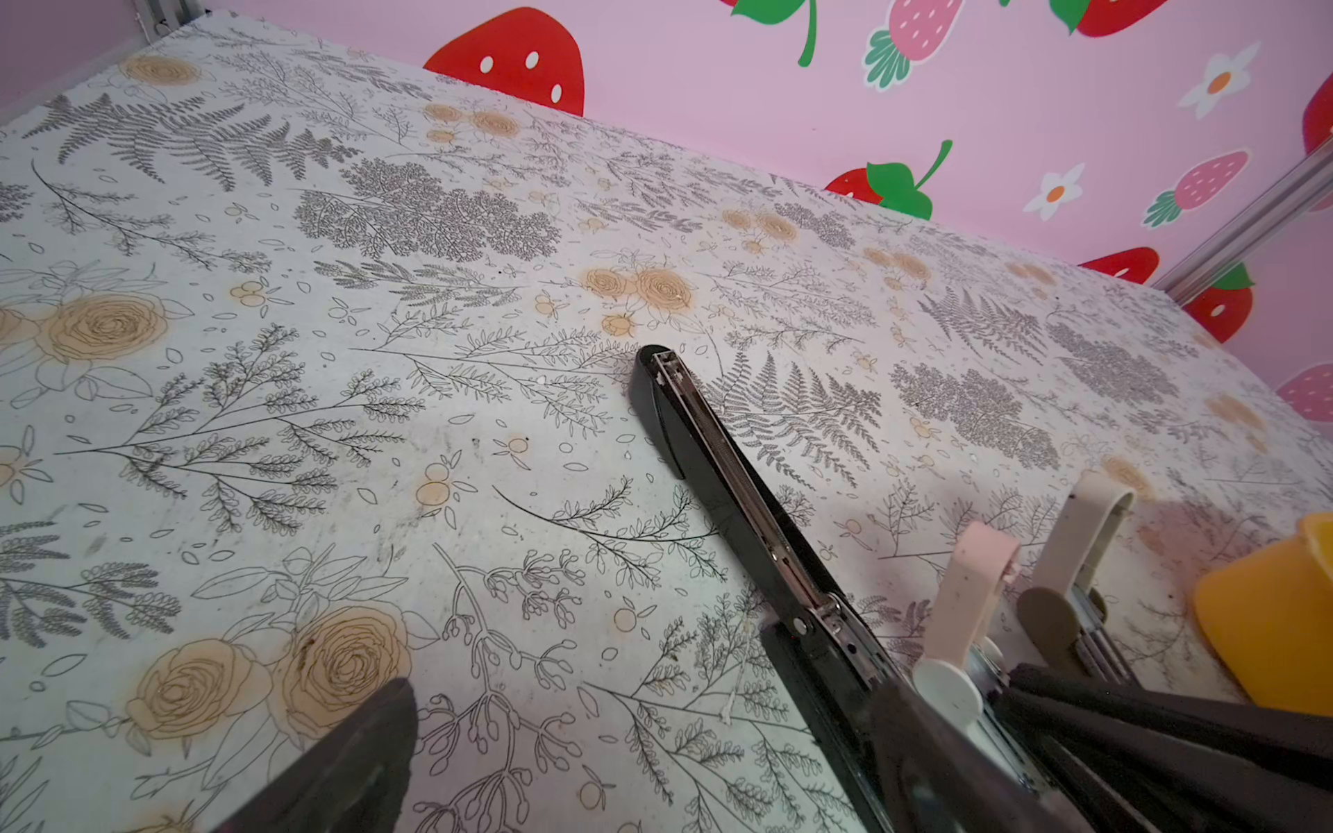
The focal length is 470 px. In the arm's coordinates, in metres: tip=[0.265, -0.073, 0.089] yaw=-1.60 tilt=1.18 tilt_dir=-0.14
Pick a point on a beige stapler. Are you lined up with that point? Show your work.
Beige stapler: at (1082, 533)
Spot straight below the gripper: (580, 767)
Offset right in the picture ≈ 0.218 m
Offset up in the picture ≈ 0.081 m
Picture right, in the arm's axes = (cos(yaw), sin(yaw)) = (cos(-1.60), sin(-1.60)) = (-0.029, -1.000)
Picture up, in the arm's axes = (-sin(yaw), cos(yaw)) = (1.000, -0.029)
Move = offset right × picture right + offset up × picture up = 0.218 × (-0.029, -1.000) + 0.081 × (1.000, -0.029) = (0.075, -0.220) m
Goal = tip + move = (0.265, -0.073) + (0.075, -0.220) = (0.340, -0.293) m
Distance to move = √(0.075² + (-0.220)²) = 0.232 m
Lined up (within 0.02 m)? 0.232 ≥ 0.02, so no
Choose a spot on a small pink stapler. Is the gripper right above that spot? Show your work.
Small pink stapler: at (970, 577)
Spot straight below the gripper: (580, 767)
Offset right in the picture ≈ 0.132 m
Offset up in the picture ≈ 0.050 m
Picture right, in the arm's axes = (cos(yaw), sin(yaw)) = (cos(-1.60), sin(-1.60)) = (-0.029, -1.000)
Picture up, in the arm's axes = (-sin(yaw), cos(yaw)) = (1.000, -0.029)
Move = offset right × picture right + offset up × picture up = 0.132 × (-0.029, -1.000) + 0.050 × (1.000, -0.029) = (0.046, -0.133) m
Goal = tip + move = (0.265, -0.073) + (0.046, -0.133) = (0.311, -0.206) m
Distance to move = √(0.046² + (-0.133)²) = 0.141 m
Lined up (within 0.02 m)? 0.141 ≥ 0.02, so no
